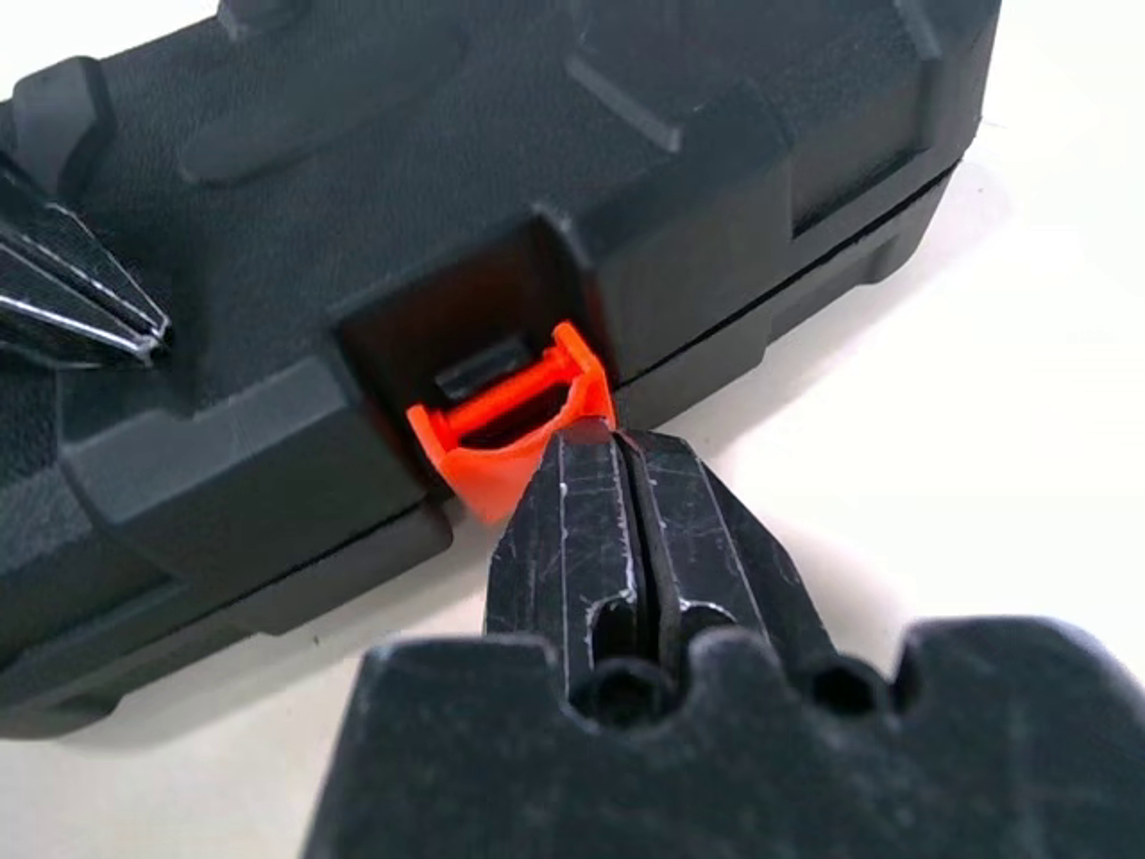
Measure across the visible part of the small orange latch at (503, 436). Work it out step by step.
Physical size ≈ 2.7 cm
Opposite edges: (441, 472), (605, 380)
Size in pixels = √((605 − 441)² + (472 − 380)²) = 188 px
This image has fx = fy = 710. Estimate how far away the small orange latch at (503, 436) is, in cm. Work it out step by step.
Depth = focal length × physical size / size in pixels = 710 × 2.7 / 188 = 10.2 cm
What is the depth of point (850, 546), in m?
0.123
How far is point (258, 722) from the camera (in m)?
0.126
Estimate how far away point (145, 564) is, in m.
0.098
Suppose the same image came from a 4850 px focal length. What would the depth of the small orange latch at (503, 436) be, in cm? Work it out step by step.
Depth = focal length × physical size / size in pixels = 4850 × 2.7 / 188 = 69.7 cm
